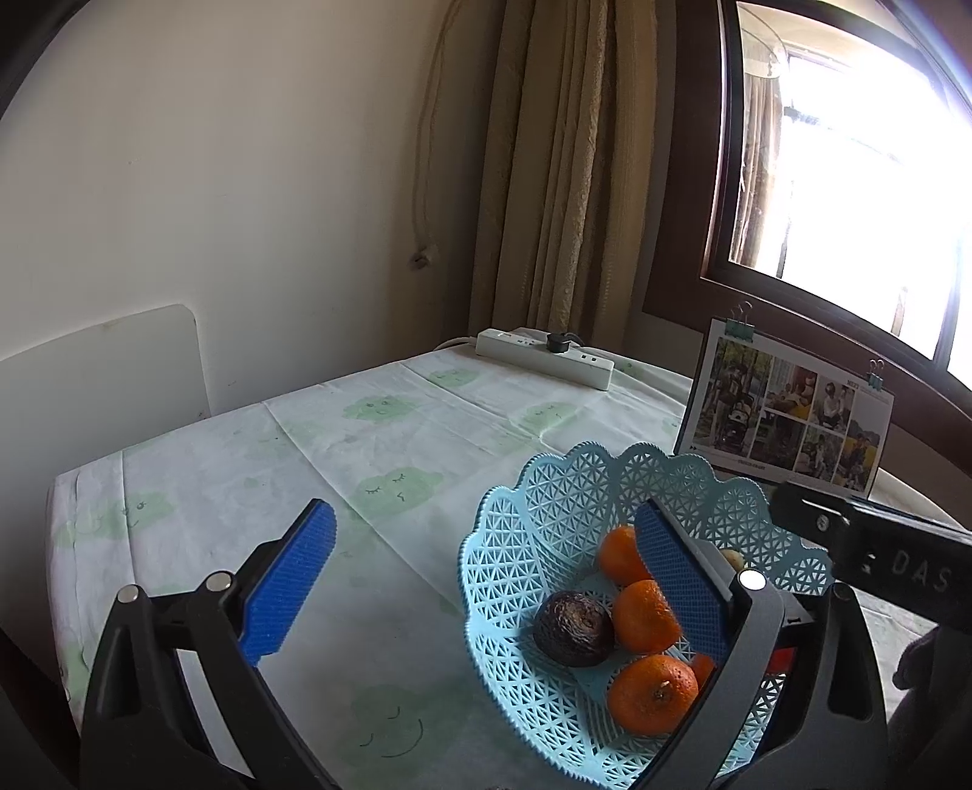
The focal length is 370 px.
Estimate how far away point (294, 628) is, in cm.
14.1
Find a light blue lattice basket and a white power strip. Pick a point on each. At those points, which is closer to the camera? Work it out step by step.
Light blue lattice basket: at (534, 538), depth: about 19.3 cm
White power strip: at (578, 366), depth: about 46.3 cm
Compare the depths: 19.3 < 46.3
Answer: light blue lattice basket
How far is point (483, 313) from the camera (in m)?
0.85
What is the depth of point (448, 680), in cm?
13.3
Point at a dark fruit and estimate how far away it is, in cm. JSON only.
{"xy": [571, 623], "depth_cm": 14.1}
